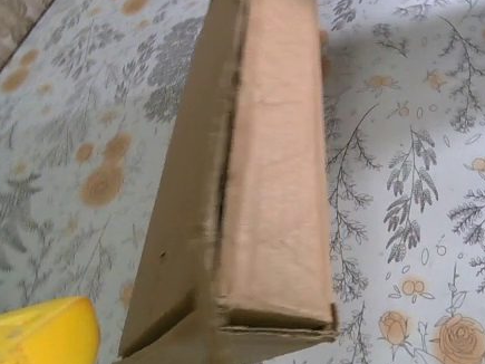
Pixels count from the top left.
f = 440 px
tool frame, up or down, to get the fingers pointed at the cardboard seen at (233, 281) Down.
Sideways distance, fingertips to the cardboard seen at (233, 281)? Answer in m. 0.025 m left.
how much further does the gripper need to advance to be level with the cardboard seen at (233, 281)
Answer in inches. Approx. 1.4 in.
